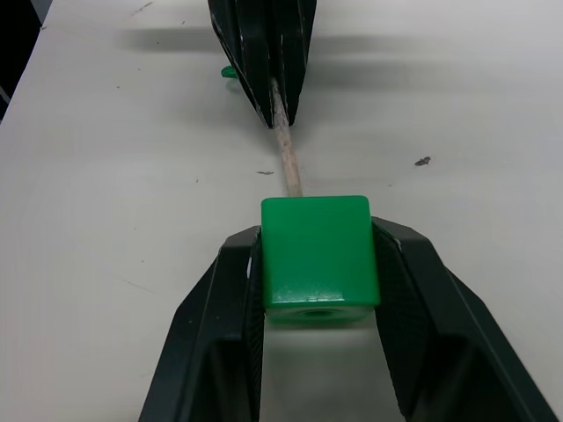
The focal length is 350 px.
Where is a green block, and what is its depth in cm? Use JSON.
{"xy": [318, 251], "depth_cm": 8.2}
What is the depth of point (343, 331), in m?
0.094
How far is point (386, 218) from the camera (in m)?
0.111
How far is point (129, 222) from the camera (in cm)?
11.1
